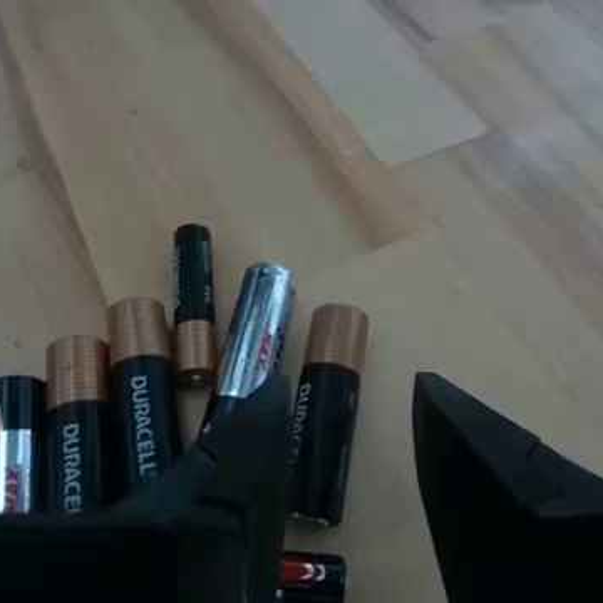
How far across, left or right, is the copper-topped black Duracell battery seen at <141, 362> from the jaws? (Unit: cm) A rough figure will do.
4 centimeters to the left

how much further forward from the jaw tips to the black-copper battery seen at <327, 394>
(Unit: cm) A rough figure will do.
1 centimeter

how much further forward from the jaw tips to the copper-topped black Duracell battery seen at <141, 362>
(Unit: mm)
13 millimeters

